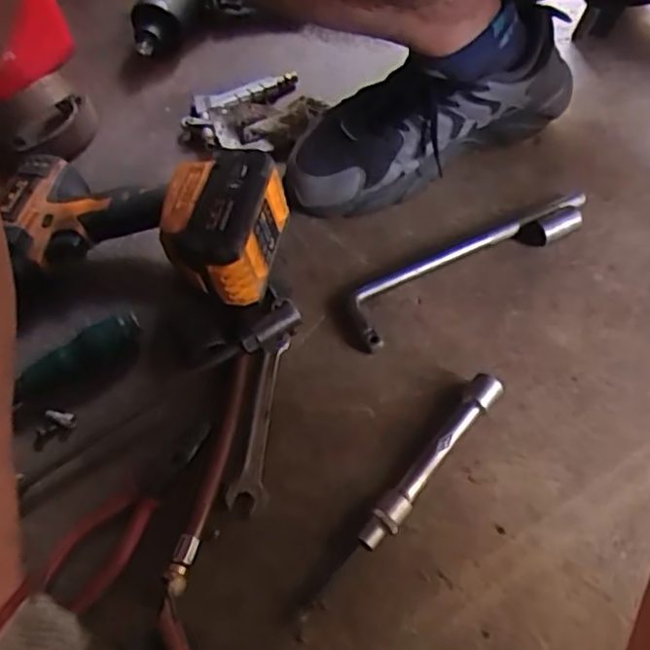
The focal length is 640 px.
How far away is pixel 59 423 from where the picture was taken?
1.544 feet

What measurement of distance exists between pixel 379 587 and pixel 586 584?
0.441ft

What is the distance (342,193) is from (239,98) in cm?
19.8

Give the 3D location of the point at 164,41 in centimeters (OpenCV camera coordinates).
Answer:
(-17.7, -31.4, 71.2)

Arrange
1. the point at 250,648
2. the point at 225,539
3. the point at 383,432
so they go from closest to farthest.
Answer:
the point at 250,648 → the point at 225,539 → the point at 383,432

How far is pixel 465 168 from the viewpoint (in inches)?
23.65

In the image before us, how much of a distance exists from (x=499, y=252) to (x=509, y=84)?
138 mm

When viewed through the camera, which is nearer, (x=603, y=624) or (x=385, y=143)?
(x=603, y=624)

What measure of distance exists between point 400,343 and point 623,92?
0.390 metres

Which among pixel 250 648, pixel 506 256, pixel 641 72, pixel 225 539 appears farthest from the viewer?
pixel 641 72

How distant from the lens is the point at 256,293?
19.50 inches

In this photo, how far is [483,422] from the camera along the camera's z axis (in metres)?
0.460

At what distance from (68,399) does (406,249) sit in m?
0.296

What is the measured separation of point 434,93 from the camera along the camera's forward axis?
52.1 cm

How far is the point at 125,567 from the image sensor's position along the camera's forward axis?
413 millimetres

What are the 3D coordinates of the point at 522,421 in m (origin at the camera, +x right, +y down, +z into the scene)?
(0.142, 0.070, 0.462)

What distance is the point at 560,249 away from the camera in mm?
549

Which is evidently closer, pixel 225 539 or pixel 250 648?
pixel 250 648

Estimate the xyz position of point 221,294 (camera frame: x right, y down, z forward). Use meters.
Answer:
(-0.079, -0.023, 0.487)

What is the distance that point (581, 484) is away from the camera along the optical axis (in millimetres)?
433

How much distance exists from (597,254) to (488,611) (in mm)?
309

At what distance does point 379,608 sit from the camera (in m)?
0.395

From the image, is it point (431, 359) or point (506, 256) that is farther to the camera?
point (506, 256)
